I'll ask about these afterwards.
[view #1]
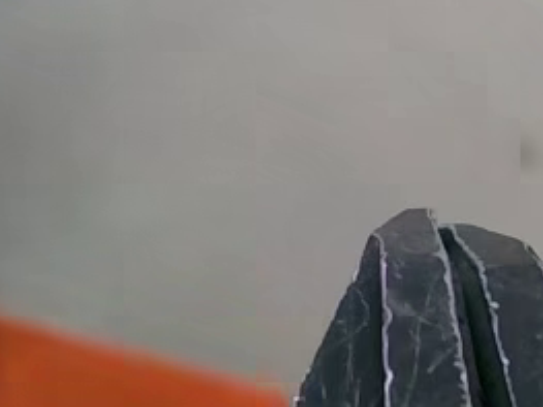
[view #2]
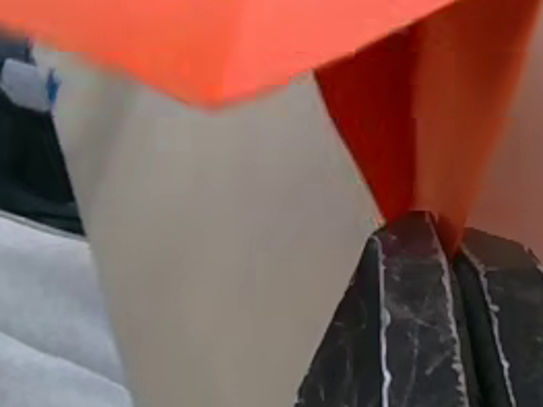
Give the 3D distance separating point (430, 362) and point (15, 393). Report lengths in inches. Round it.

15 inches

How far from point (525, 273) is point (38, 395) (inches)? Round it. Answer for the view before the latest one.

3 inches

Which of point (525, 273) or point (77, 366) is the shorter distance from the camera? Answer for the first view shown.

point (525, 273)

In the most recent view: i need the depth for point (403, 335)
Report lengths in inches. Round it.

3 inches

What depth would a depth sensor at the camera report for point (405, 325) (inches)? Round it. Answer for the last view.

3 inches

